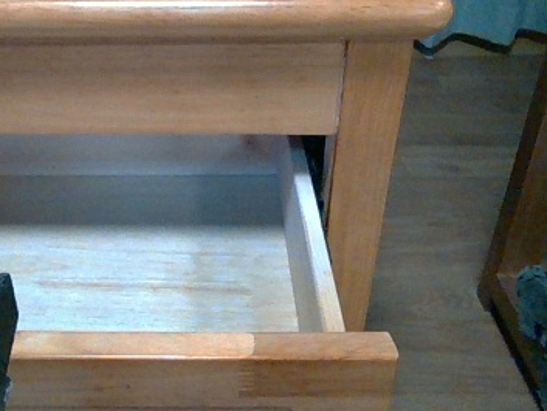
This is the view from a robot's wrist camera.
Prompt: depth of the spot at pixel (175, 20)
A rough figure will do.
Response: 31 cm

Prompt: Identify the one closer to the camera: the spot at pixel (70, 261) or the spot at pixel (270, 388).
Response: the spot at pixel (270, 388)

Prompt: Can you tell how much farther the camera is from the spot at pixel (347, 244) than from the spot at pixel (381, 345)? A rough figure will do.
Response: 18 cm

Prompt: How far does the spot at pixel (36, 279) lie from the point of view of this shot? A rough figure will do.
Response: 41 cm

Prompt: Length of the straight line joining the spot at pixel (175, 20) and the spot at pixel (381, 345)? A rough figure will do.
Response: 18 cm

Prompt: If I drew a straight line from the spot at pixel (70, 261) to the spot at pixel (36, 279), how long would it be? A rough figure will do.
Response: 3 cm

